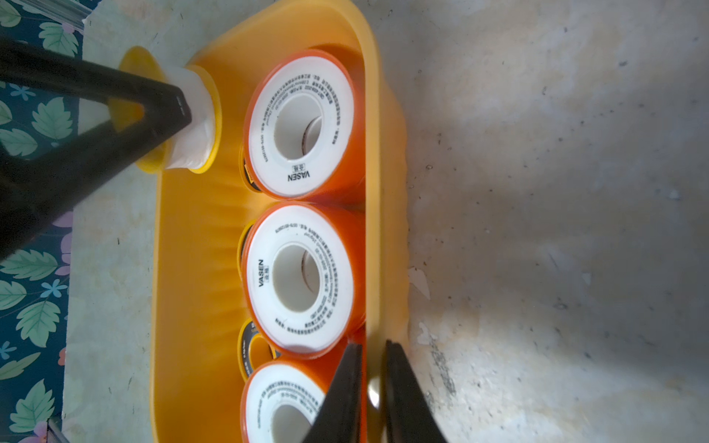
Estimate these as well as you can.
How much distance separates the camera from the point at (204,226)? I need it in cm. I'd estimate 17.7 centimeters.
How far into the scene is the point at (428,174), counting from the camera? I need it in cm. I'd estimate 14.6 centimeters.
Distance between the point at (428,174) and the point at (337,142) please
I need it in cm. Straight line: 6.0 centimeters.
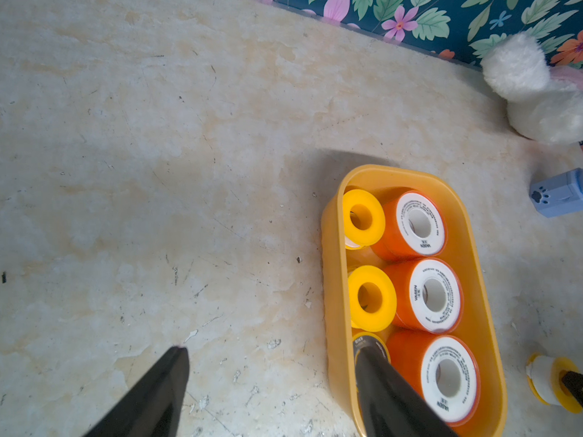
How much distance separates the camera from the point at (301,152)? I need it in cm. I'd estimate 31.8 centimeters.
How far into the scene is the point at (56,118), counting from the camera? I need it in cm. I'd estimate 23.8 centimeters.
Distance between the point at (516,174) and the point at (301,152) please
I need it in cm. Straight line: 39.7 centimeters.
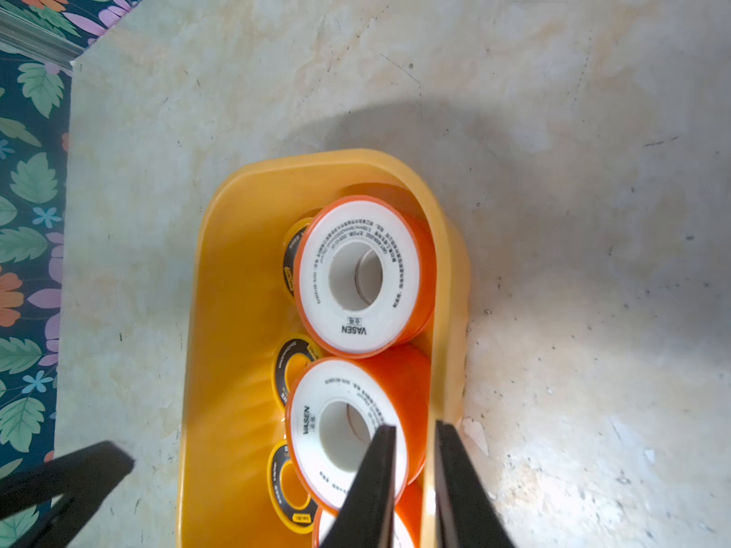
How much distance separates the camera from the point at (286,140)? I need it in cm. I'd estimate 25.5 centimeters.
How far into the scene is the point at (645,488), counting from the camera? I need it in cm. I'd estimate 12.0 centimeters.
Distance between the point at (212,443) and the point at (238,96) please
I need it in cm. Straight line: 26.5 centimeters.
